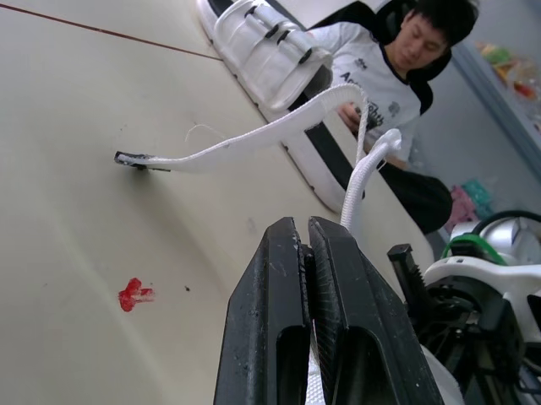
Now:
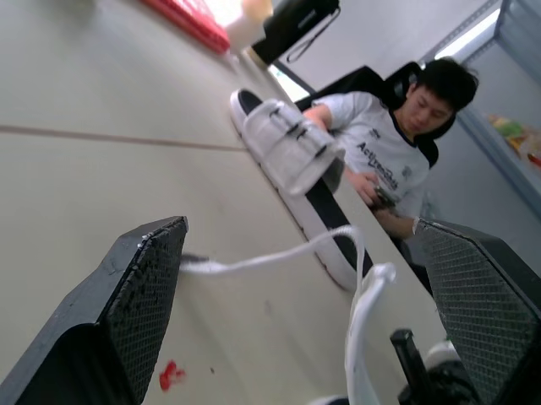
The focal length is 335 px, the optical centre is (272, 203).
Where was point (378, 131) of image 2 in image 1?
[364, 61]
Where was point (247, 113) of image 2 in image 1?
[218, 14]
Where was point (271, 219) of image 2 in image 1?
hidden
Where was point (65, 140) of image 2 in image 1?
out of view
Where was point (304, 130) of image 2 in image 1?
[286, 32]
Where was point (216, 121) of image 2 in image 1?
[182, 22]
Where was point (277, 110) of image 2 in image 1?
[253, 8]
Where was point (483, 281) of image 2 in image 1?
on the gripper
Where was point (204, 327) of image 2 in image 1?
[173, 241]
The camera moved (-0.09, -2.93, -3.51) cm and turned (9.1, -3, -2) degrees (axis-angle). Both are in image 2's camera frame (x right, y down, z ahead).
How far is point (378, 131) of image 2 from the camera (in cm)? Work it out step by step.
In image 1: (364, 61)
Lens distortion: small
Without the rotation = (364, 61) rotated by (-9.1, 3, 2) degrees = (382, 122)
Disparity in y = 122 - 131 = -9 px, too small to triangulate
Depth ~ 118.0 cm
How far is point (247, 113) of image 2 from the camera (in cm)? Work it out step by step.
In image 1: (218, 14)
Lens distortion: small
Without the rotation = (218, 14) rotated by (-9.1, 3, 2) degrees = (244, 78)
Disparity in y = 78 - 113 = -35 px
Pixels from centre = 78 - 203 = -125 px
Depth = (focal length * move down - pixels from centre * move ahead) / disparity = (335 * (-2.93) - (-125) * (-3.51)) / (-35) = (-981.55 - 438.75) / (-35) = -1420.3 / (-35) = 40.6 cm
